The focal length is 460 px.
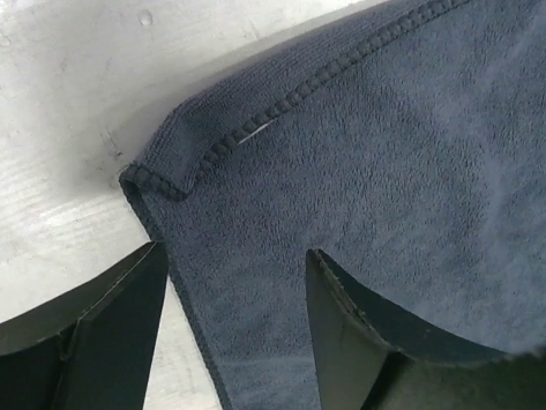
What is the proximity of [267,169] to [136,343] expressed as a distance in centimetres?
9.2

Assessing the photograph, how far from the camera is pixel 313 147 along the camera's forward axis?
18.7 centimetres

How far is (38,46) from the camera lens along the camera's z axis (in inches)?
5.37

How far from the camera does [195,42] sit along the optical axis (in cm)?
15.2

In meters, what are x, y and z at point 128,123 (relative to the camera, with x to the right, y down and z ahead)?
(-0.051, -0.029, 0.157)

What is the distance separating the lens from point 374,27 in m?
0.17

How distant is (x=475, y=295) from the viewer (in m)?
0.27

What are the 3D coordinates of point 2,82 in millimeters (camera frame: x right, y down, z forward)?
(-85, -39, 137)

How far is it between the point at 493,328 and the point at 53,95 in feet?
0.95

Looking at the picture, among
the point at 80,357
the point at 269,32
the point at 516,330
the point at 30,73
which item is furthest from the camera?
the point at 516,330

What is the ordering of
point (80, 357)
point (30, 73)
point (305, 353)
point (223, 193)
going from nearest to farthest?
point (80, 357) → point (30, 73) → point (223, 193) → point (305, 353)

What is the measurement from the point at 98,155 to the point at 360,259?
134 millimetres

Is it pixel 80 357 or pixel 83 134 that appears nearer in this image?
pixel 80 357

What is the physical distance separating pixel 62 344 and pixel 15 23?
0.11m

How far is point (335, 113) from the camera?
0.18 meters

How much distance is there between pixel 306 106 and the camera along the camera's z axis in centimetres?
17.7

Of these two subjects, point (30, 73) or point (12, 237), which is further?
point (12, 237)

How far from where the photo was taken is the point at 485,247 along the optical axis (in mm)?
256

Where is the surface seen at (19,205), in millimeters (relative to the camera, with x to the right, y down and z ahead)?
(-91, 0, 157)

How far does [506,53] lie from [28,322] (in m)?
0.21

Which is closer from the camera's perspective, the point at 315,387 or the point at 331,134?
the point at 331,134

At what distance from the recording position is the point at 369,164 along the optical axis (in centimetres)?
20.2

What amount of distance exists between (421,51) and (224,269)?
123 millimetres
